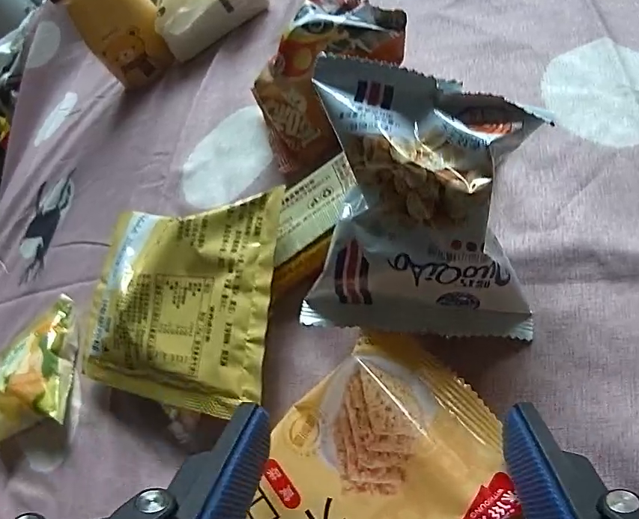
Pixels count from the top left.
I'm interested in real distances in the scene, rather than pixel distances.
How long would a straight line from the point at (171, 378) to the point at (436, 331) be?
4.1 inches
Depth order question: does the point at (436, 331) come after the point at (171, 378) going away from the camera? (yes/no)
no
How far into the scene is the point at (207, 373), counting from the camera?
6.5 inches
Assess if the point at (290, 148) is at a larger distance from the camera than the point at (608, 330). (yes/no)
yes
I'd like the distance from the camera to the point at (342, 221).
5.3 inches
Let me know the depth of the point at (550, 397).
4.9 inches
